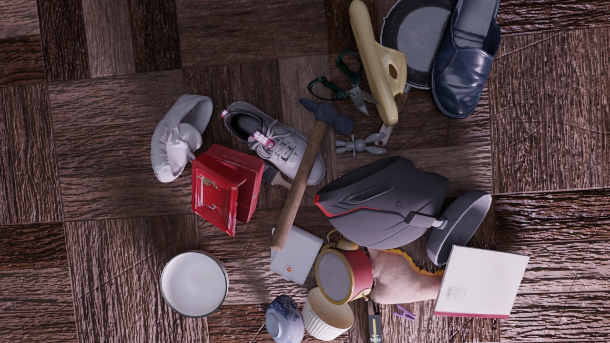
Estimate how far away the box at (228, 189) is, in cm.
93.4
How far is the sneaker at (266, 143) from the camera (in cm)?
92.3
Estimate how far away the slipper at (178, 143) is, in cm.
90.0
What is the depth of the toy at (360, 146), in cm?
94.4
